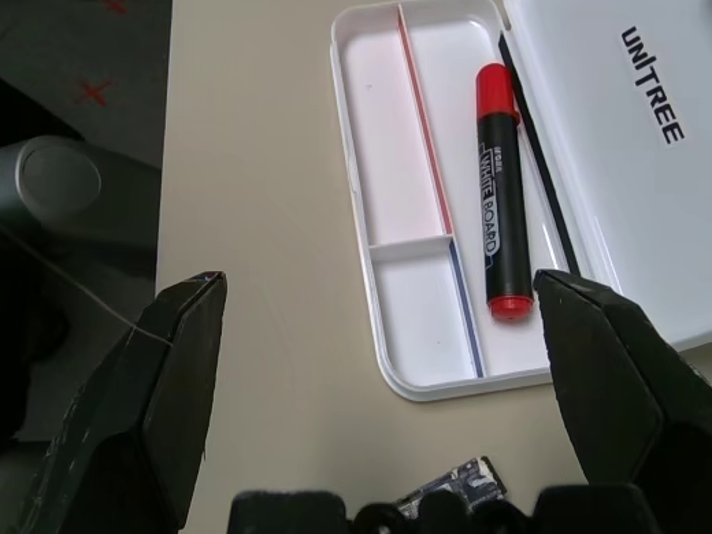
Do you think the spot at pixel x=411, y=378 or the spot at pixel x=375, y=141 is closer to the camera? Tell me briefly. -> The spot at pixel x=411, y=378 is the nearer one.
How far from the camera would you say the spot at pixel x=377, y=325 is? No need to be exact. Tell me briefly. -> 22 centimeters.
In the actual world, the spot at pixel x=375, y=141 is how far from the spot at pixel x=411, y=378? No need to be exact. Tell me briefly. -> approx 11 centimeters
